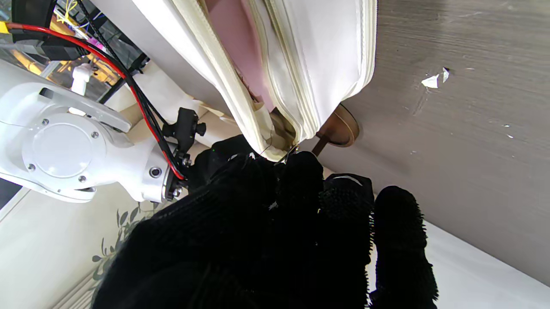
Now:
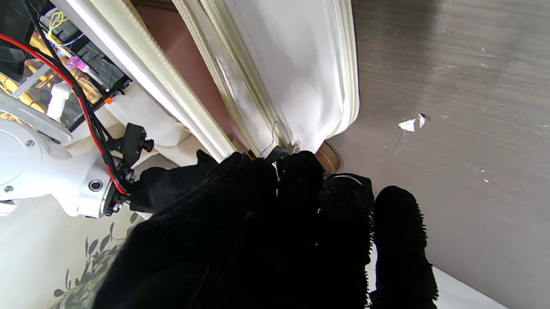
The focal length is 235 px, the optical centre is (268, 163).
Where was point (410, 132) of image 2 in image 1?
[433, 90]
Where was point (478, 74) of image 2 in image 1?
[507, 18]
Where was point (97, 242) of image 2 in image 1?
[127, 214]
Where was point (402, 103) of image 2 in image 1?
[425, 58]
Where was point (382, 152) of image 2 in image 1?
[403, 114]
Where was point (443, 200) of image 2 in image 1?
[465, 162]
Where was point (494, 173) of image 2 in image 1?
[519, 127]
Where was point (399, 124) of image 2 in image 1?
[422, 81]
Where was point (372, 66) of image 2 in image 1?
[395, 19]
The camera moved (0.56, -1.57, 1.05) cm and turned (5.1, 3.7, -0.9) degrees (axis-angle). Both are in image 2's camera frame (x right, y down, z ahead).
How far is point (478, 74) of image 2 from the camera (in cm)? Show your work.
In image 1: (507, 18)
Lens distortion: too large to triangulate
Estimated depth ≈ 13.0 cm
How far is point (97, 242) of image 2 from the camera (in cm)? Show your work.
In image 1: (127, 214)
Lens distortion: small
With the camera's turn undone = (127, 214) rotated by (-5.1, -3.7, 0.9) degrees = (101, 237)
Shift in y = 237 − 242 = -5 px, too small to triangulate
Estimated depth ≈ 73.0 cm
